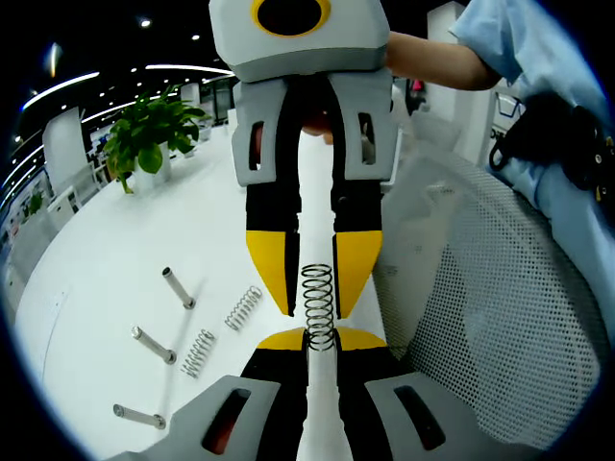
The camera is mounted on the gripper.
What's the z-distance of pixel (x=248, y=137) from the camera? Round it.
Close to 0.09 metres.
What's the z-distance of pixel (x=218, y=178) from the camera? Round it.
Close to 0.49 metres.
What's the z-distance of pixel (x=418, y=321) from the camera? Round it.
Close to 0.18 metres.
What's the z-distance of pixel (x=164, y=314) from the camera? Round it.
Close to 0.18 metres.
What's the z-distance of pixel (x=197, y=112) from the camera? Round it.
Close to 0.42 metres.
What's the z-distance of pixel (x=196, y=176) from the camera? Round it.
Close to 0.52 metres.
